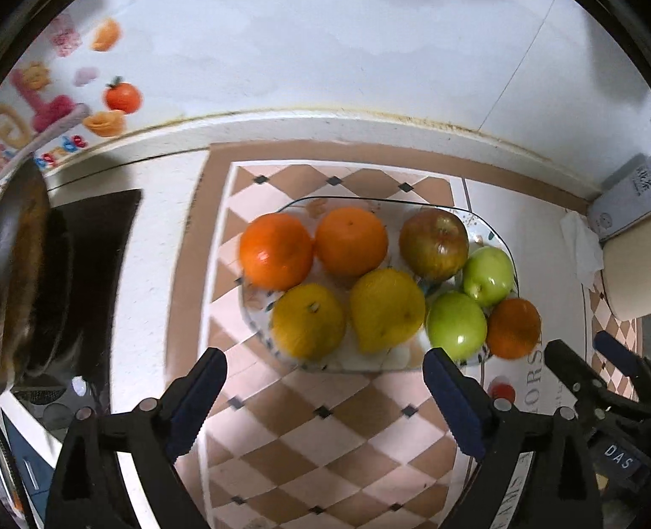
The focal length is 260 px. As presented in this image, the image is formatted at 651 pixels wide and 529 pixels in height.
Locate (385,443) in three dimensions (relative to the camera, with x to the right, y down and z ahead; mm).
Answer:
(57, 168, 199)

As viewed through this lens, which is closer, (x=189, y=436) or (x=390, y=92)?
(x=189, y=436)

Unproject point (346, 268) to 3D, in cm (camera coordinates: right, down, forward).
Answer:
(1.7, 0.3, 20.3)

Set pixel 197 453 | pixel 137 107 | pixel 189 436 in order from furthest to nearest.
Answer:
1. pixel 137 107
2. pixel 197 453
3. pixel 189 436

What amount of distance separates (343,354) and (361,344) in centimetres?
2.4

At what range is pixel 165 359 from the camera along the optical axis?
217 mm

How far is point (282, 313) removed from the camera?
18.0cm

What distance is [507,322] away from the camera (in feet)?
0.544

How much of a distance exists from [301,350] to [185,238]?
181mm

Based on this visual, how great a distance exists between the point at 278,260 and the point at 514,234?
287 mm

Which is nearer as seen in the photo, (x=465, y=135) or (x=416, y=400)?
(x=416, y=400)

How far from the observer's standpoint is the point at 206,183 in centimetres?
27.6

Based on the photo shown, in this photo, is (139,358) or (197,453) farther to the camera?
(139,358)

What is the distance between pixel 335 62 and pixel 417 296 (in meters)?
0.225

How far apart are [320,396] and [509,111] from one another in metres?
0.374

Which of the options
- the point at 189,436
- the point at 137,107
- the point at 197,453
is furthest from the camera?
the point at 137,107

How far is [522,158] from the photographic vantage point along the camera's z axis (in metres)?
0.264

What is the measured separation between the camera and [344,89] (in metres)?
0.229

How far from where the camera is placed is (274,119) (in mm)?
259

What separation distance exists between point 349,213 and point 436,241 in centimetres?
7.3

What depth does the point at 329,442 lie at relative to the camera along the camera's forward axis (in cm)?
19.9

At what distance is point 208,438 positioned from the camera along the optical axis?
195 millimetres

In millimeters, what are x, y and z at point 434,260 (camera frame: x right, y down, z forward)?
(87, -4, 195)
